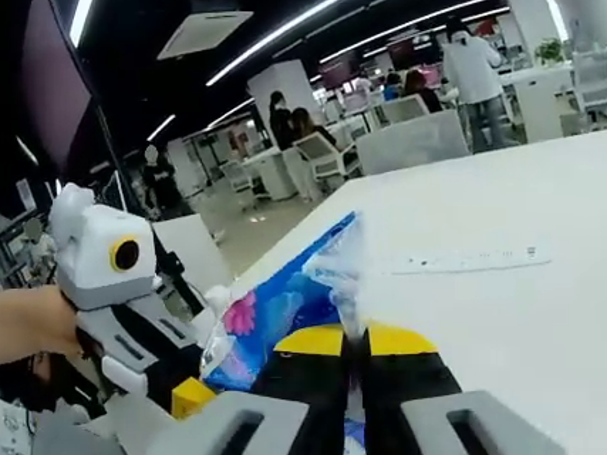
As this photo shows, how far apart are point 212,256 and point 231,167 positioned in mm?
2875

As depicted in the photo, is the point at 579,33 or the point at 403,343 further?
the point at 579,33

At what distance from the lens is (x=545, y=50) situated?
78.10 inches

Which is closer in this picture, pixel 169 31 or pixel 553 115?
pixel 553 115

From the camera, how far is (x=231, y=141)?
199.91 inches

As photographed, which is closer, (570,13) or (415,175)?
(415,175)

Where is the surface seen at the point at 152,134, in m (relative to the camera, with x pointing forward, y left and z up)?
(4.962, 2.908, 1.631)

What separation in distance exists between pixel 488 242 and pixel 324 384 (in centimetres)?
51.9

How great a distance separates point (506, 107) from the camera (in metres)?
2.220

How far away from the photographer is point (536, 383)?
21.9 centimetres

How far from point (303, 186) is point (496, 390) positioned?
3699mm

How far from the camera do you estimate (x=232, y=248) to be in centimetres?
364.2

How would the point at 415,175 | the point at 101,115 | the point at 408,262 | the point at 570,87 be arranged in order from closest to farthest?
the point at 408,262, the point at 101,115, the point at 415,175, the point at 570,87

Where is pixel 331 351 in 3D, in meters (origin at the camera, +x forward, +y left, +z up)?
(0.088, -0.008, -0.039)

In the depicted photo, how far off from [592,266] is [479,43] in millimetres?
2468

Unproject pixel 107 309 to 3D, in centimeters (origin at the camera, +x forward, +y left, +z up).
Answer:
(17.8, 14.3, -6.2)

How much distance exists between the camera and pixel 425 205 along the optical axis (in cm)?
72.7

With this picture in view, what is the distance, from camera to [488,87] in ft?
6.557

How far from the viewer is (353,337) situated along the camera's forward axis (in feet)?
0.333

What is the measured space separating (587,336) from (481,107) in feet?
8.553

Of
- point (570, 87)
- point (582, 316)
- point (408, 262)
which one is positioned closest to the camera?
point (582, 316)

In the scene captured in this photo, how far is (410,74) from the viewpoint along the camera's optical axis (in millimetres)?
2581

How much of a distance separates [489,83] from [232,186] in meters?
4.056
